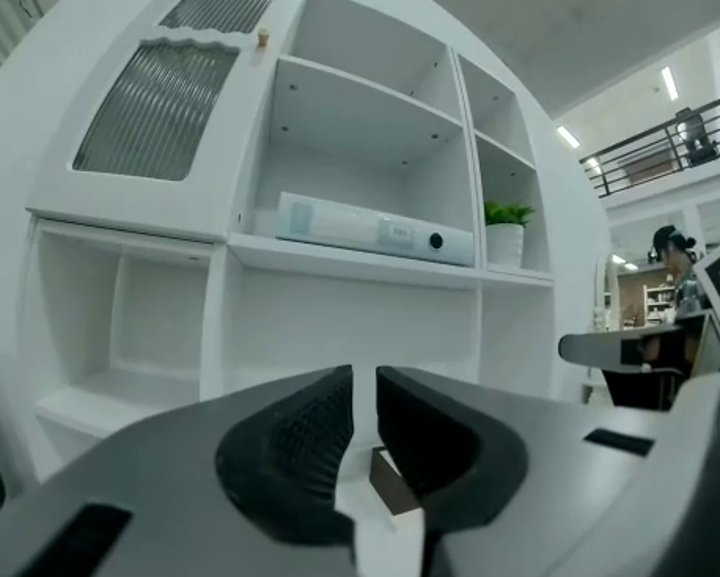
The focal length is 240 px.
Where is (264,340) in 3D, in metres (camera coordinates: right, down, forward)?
(-0.203, 0.115, 0.496)

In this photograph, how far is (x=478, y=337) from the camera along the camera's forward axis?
0.735m

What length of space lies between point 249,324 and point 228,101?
413mm

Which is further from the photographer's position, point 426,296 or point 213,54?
point 426,296

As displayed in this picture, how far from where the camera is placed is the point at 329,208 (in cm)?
29.6

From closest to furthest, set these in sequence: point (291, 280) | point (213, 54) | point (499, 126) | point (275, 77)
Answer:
point (213, 54) < point (275, 77) < point (291, 280) < point (499, 126)

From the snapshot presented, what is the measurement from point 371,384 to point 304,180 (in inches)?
21.07

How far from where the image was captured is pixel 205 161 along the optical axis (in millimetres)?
229

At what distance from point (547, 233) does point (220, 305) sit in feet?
2.355

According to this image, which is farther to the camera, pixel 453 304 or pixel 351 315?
pixel 453 304

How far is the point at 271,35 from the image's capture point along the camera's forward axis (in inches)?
9.93

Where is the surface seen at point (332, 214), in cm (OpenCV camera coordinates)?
(-3.6, -9.6, 29.7)

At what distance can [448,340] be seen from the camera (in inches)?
27.05

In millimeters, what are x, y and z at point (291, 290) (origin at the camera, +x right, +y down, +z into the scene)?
(-151, 5, 519)

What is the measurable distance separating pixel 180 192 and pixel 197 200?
0.079ft

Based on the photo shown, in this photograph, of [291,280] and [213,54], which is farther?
[291,280]

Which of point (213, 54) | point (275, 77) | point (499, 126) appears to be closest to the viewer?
point (213, 54)

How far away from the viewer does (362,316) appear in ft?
1.913

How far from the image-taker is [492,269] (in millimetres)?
419

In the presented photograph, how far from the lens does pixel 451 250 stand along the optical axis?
370mm

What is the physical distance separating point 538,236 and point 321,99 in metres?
0.628

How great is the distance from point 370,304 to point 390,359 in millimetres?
155

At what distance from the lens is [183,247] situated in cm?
23.8
